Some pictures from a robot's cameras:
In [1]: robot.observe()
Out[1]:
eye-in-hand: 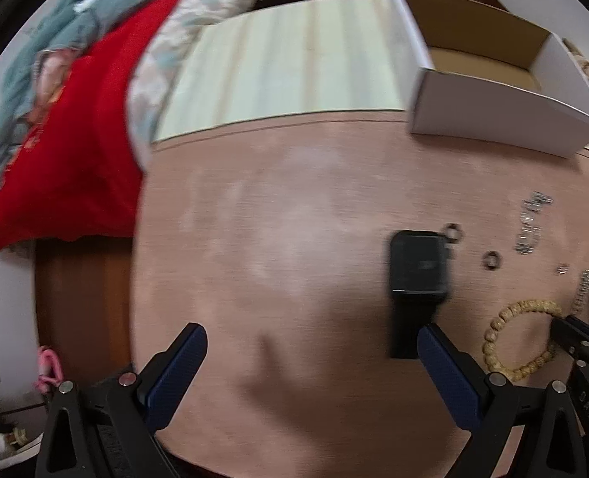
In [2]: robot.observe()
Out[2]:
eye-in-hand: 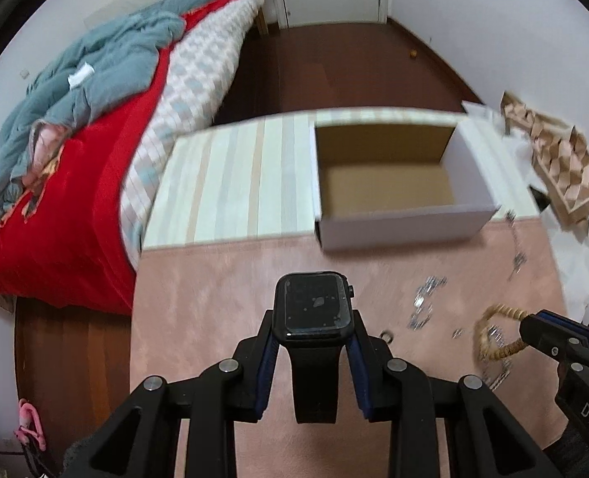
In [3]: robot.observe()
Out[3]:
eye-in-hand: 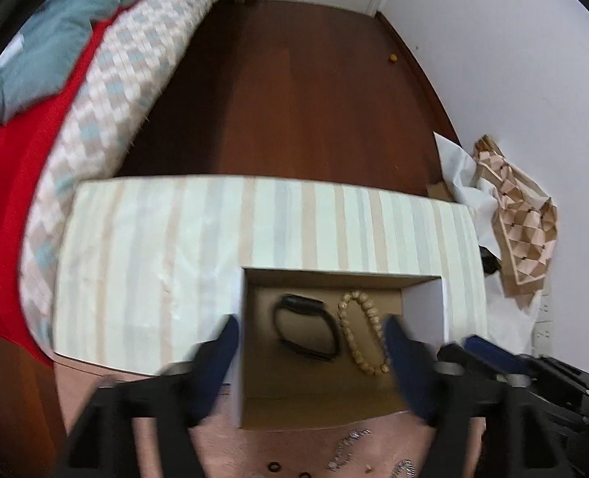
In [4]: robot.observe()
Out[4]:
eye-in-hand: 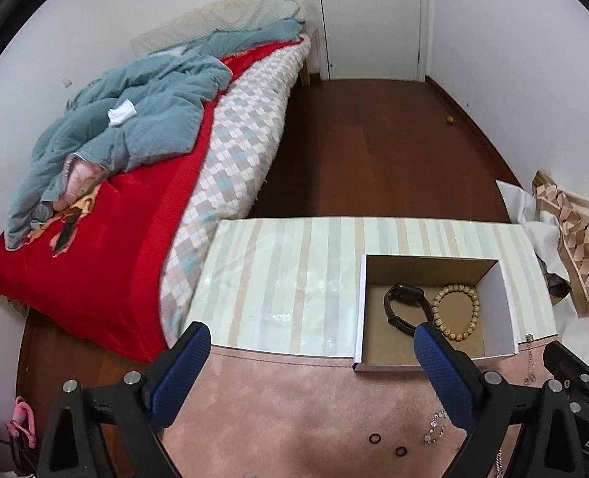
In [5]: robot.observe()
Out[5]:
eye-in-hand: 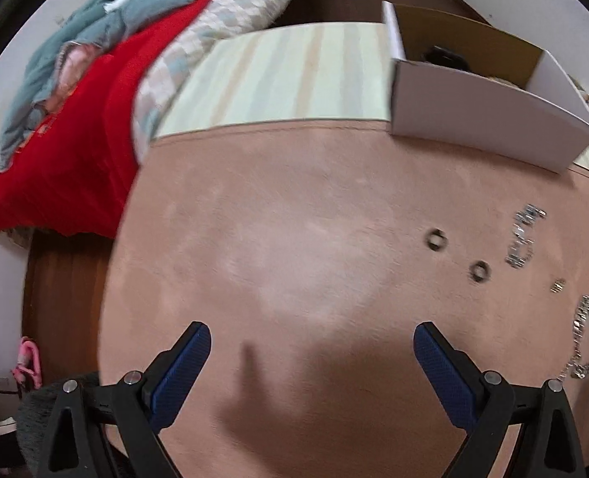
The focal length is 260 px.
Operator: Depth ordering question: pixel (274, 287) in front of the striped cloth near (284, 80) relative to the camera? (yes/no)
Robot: Yes.
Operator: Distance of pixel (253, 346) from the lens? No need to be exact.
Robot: 15 centimetres.
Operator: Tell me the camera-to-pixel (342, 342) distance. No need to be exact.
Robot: 14 centimetres.
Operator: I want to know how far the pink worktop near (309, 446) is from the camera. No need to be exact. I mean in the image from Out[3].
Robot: 20 centimetres.
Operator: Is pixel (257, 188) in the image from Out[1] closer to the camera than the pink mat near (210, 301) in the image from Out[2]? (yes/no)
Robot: Yes.
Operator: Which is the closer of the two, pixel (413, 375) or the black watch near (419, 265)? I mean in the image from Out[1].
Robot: The black watch near (419, 265).
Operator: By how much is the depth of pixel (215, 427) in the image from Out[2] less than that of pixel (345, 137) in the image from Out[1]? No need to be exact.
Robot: 13 centimetres.
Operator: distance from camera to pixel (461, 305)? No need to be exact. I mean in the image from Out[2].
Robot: 22 centimetres.
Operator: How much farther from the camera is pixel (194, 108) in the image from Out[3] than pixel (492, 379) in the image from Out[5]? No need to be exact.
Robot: 80 centimetres.
